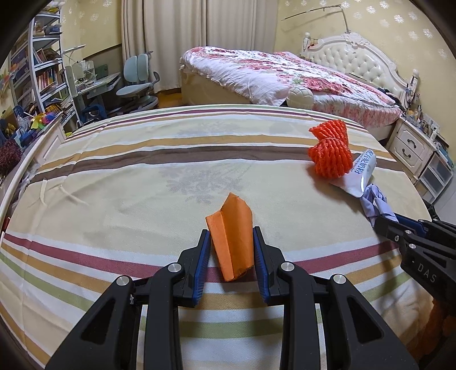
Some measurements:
Moving the orange paper at (230,226) over to the striped bed cover at (125,195) requires a horizontal shift in the frame to the left.
direction to move the orange paper at (230,226) to reach the white printed packet, left or right: right
